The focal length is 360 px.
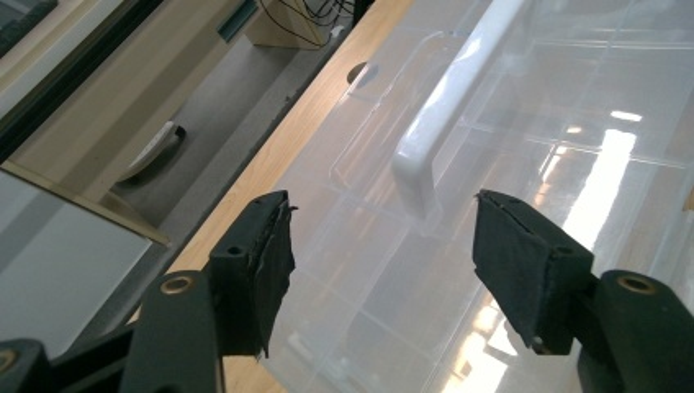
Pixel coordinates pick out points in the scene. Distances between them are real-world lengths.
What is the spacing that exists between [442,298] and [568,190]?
5.90 inches

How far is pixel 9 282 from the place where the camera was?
110.5 cm

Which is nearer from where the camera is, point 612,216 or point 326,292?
point 612,216

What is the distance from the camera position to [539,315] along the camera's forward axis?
7.5cm

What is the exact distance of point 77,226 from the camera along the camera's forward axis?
1.194 meters

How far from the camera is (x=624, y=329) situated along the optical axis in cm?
5.4

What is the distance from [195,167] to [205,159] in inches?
2.34

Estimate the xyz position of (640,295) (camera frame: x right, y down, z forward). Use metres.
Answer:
(0.051, 0.017, 0.061)

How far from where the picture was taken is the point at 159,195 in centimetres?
166.6

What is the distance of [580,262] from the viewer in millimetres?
69

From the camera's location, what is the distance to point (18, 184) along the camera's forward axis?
3.448ft

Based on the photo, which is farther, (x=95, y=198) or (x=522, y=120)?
(x=95, y=198)

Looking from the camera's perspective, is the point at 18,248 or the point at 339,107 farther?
the point at 18,248

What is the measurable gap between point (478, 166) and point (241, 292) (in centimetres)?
34.1

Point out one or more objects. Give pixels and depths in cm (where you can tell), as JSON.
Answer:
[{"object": "handle", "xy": [446, 107]}, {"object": "lid", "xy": [524, 164], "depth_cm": 34.9}]

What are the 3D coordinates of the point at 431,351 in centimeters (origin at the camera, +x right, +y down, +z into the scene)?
(7.1, 13.2, 30.1)

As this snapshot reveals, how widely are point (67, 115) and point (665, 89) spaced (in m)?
1.414

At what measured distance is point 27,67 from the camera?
98.6cm
